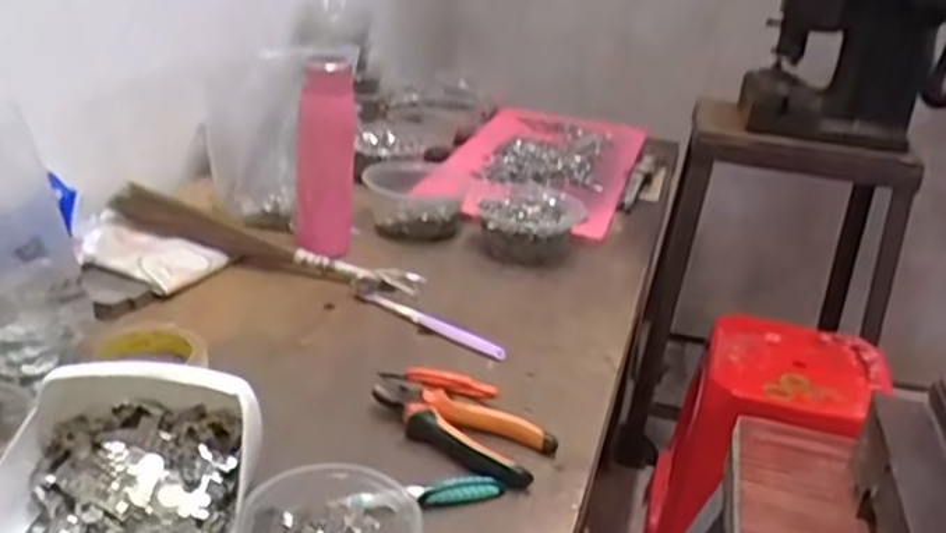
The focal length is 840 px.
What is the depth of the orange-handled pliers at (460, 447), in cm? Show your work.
Opposite edges: (381, 381), (552, 453)
Physical span across the line of sight ~ 14.8 cm
Span in the image = sqrt((552 - 381)**2 + (453 - 381)**2) = 186 px
Distance = focal length * physical span / span in the image = 840 * 14.8 / 186 = 66.8 cm
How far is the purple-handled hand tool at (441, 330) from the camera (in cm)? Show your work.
Opposite edges: (365, 294), (506, 357)
Physical span across the line of sight ~ 15.3 cm
Span in the image = sqrt((506 - 365)**2 + (357 - 294)**2) = 154 px
Distance = focal length * physical span / span in the image = 840 * 15.3 / 154 = 83.5 cm
